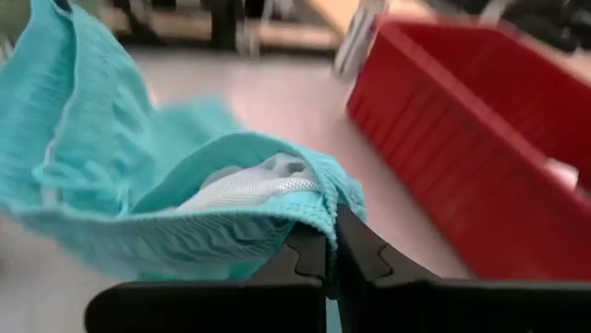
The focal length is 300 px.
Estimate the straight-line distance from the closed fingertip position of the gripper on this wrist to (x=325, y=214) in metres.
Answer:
0.015

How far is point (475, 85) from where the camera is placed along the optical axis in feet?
2.648

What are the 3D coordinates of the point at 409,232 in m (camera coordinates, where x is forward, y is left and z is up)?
(0.509, -0.192, -0.109)

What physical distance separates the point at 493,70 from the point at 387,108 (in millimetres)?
420

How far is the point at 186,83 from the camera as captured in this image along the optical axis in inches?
23.66

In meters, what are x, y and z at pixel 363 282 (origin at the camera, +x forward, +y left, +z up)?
(0.066, -0.015, -0.025)

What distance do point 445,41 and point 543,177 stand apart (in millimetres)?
450

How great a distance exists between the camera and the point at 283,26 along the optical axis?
0.830 meters

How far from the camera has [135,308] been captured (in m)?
0.036

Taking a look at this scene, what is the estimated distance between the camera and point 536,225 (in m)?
0.381

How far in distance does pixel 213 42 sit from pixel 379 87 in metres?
0.411

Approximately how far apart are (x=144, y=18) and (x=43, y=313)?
0.628 meters

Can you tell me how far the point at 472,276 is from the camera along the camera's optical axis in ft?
1.582

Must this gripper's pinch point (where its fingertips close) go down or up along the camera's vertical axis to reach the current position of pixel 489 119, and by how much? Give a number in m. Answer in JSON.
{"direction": "up", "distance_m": 0.082}

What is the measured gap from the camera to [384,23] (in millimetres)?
508

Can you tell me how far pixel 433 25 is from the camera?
62.2cm

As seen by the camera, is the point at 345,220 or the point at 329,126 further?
the point at 329,126

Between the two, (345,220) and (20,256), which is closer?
(345,220)

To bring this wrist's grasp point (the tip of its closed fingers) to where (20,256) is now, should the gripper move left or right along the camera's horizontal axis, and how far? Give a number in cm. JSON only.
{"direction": "left", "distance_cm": 30.7}

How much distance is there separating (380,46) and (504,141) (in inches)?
10.13

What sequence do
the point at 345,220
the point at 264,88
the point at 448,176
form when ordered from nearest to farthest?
the point at 345,220 < the point at 448,176 < the point at 264,88

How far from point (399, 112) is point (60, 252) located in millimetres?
524

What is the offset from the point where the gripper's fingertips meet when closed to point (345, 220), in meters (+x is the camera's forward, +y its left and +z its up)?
(-0.019, -0.004, 0.003)

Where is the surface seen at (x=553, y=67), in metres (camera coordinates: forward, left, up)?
(0.660, -0.570, 0.224)

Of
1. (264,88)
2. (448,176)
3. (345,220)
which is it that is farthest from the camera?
(264,88)

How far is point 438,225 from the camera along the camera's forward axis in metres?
0.527
